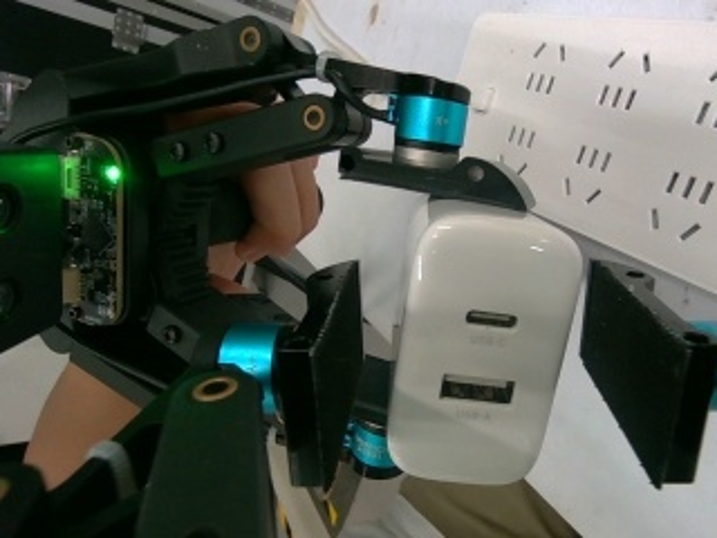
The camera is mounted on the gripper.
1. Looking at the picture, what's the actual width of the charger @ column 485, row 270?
2.2 centimetres
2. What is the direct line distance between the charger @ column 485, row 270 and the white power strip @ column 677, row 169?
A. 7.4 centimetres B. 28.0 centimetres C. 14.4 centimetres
C. 14.4 centimetres
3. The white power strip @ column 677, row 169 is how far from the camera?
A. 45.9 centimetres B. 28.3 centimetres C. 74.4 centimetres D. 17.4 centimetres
D. 17.4 centimetres
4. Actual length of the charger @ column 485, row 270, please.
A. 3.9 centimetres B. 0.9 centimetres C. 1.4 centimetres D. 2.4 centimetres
A. 3.9 centimetres
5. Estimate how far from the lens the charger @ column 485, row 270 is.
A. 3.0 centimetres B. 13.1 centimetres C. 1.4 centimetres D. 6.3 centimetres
D. 6.3 centimetres
